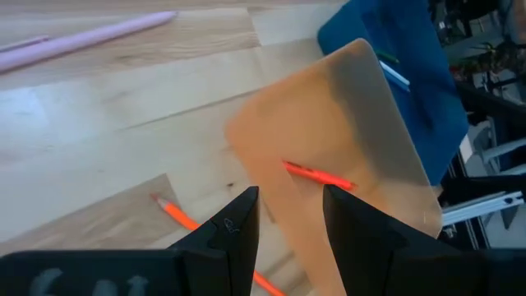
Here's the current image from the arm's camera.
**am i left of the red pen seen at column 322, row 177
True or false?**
True.

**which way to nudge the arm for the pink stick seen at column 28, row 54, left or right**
left

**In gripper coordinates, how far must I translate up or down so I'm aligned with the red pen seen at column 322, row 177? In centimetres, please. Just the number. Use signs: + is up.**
-7.8

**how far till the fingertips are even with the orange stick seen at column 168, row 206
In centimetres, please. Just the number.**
8.7

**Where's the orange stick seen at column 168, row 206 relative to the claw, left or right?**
left

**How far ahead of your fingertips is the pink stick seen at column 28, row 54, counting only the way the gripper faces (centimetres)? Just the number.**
8.6

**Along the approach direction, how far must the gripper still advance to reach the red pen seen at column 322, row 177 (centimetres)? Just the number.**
18.1

